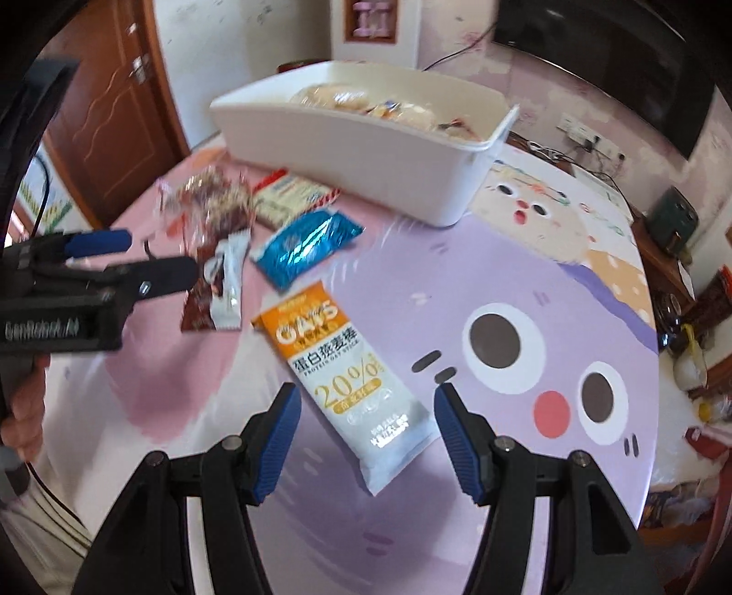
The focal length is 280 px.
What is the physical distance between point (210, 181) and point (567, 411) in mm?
371

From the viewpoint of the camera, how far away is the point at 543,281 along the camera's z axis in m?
0.20

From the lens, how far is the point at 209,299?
0.574ft

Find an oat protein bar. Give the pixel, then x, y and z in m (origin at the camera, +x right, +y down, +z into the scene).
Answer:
(352, 375), at (-0.007, 0.032, 0.144)

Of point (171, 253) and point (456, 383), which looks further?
point (171, 253)

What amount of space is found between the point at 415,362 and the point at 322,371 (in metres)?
0.06

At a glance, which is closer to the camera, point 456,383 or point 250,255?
point 456,383

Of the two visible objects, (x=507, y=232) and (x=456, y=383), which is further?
(x=507, y=232)

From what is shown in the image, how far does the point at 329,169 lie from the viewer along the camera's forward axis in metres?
0.23

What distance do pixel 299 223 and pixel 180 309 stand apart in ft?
0.37

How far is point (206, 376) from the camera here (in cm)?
15.8

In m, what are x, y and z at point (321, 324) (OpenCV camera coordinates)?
(-0.025, 0.005, 0.158)

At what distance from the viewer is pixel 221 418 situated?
0.15 meters

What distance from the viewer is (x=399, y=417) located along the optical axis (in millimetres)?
132

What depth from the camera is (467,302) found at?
189 mm

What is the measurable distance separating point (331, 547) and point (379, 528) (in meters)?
0.03

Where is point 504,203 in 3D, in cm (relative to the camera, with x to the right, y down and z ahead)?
(14.4, -11.7, 25.0)

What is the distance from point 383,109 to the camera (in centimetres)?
20.7
